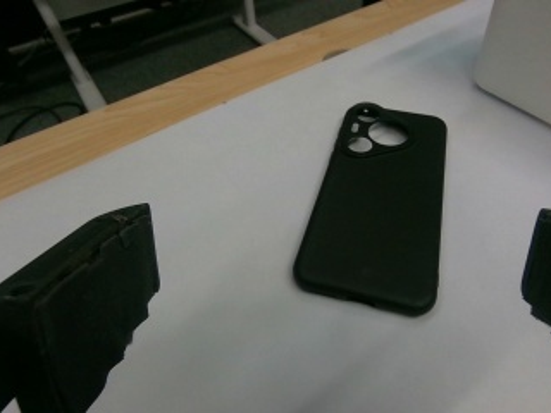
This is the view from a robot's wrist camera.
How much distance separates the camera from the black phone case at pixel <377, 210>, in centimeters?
22.8 cm.
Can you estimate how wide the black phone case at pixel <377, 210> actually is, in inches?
3.0 in.
